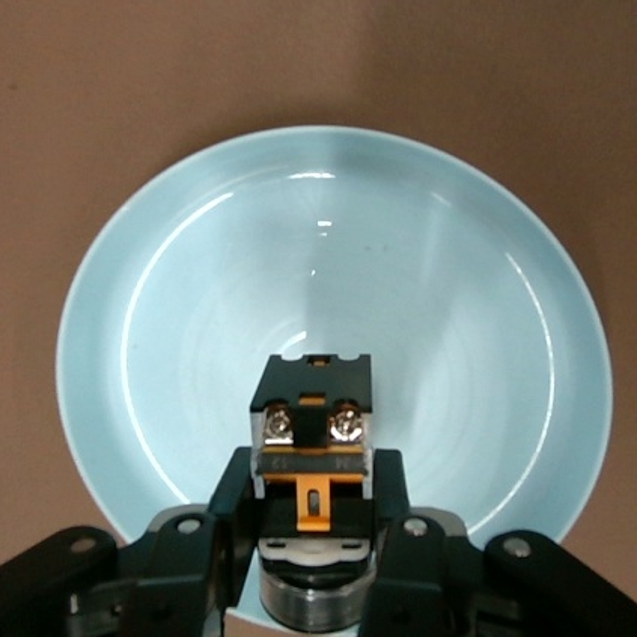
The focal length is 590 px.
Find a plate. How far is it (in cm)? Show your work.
Position in the image: (292, 241)
Opposite edges: (61, 330), (604, 339)
Span in the image = sqrt((604 - 61)**2 + (339 - 330)**2) = 543 px
Real span ~ 17.9 cm
Depth = focal length * real span / span in the image = 590 * 17.9 / 543 = 19.4 cm
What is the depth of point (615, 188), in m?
0.188
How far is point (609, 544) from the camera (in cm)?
22.2
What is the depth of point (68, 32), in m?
0.189
